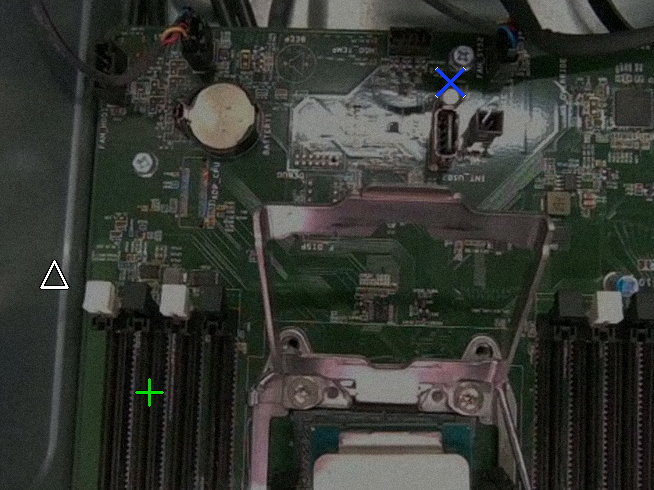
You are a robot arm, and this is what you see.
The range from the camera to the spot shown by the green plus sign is 16.0 cm.
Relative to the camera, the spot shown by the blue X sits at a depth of 16.5 cm.
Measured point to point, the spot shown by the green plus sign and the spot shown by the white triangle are 4.2 cm apart.
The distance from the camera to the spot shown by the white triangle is 15.7 cm.
